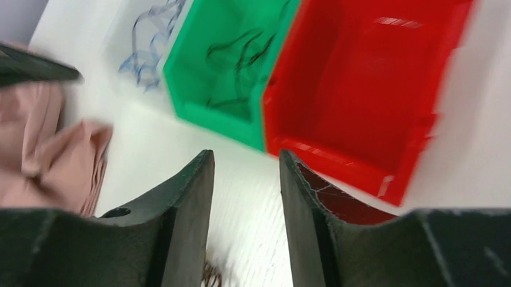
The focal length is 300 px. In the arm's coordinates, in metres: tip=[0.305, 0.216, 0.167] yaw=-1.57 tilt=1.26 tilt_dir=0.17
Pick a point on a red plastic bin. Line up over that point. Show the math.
Red plastic bin: pixel (387, 56)
Going straight down, the gripper lands at: (322, 187)
Gap right in the picture ~ 0.072 m
Gap up in the picture ~ 0.118 m
Picture right, in the arm's axes = (cos(yaw), sin(yaw)) = (cos(-1.57), sin(-1.57)) = (0.001, -1.000)
Picture up, in the arm's axes = (-sin(yaw), cos(yaw)) = (1.000, 0.001)
Move = gap right * picture right + gap up * picture up = 0.072 * (0.001, -1.000) + 0.118 * (1.000, 0.001) = (0.118, -0.072) m
Goal = tip + move = (0.305, 0.216) + (0.118, -0.072) = (0.423, 0.144) m
Distance to move = sqrt(0.118**2 + (-0.072)**2) = 0.138 m
Lined up already (within 0.02 m)? 0.138 >= 0.02, so no
